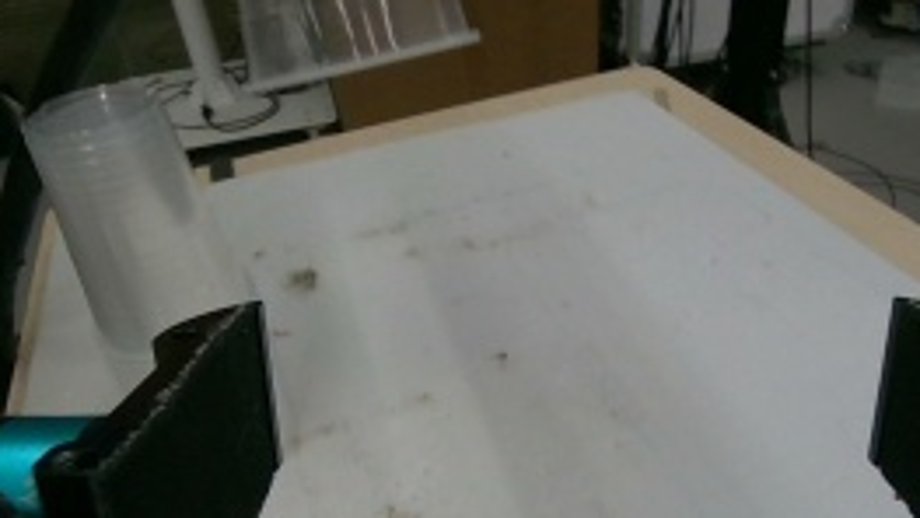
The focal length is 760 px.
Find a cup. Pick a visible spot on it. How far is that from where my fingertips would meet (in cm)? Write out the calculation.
Where the fingertips would meet: at (552, 365), depth ≈ 11.2 cm
Cup: at (162, 274), depth ≈ 29.4 cm
Forward = object depth − fingertip depth = 29.4 − 11.2 = 18.2 cm
Right of the fingertips ≈ -13.6 cm
Down from the fingertips ≈ -2.2 cm
Distance = √(forward² + right² + down²) = √(18.2² + (-13.6)² + (-2.2)²) = 22.8 cm
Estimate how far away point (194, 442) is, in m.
0.076
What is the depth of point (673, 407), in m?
0.377
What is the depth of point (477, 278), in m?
0.479
